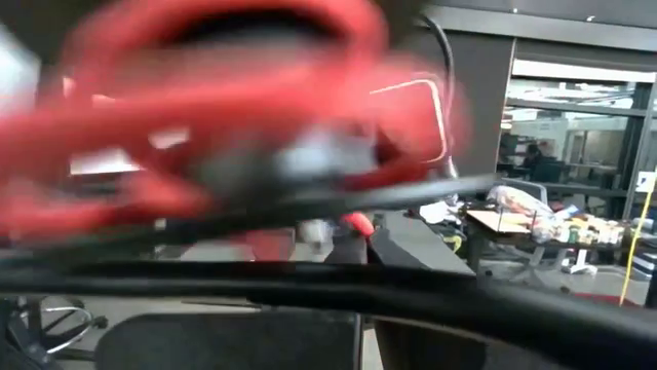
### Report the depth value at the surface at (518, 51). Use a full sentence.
From the viewpoint of this photo, the surface at (518, 51) is 321 centimeters away.

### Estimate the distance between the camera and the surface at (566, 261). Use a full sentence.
The z-distance from the camera to the surface at (566, 261) is 333 centimeters.

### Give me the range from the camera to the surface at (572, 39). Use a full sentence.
Relative to the camera, the surface at (572, 39) sits at a depth of 315 centimeters.

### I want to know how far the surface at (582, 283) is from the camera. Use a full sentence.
Looking through the camera, the surface at (582, 283) is about 310 centimeters away.

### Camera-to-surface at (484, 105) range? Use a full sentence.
Looking through the camera, the surface at (484, 105) is about 322 centimeters away.

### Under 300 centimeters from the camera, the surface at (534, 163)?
No.

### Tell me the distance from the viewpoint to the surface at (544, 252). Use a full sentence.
Relative to the camera, the surface at (544, 252) sits at a depth of 286 centimeters.

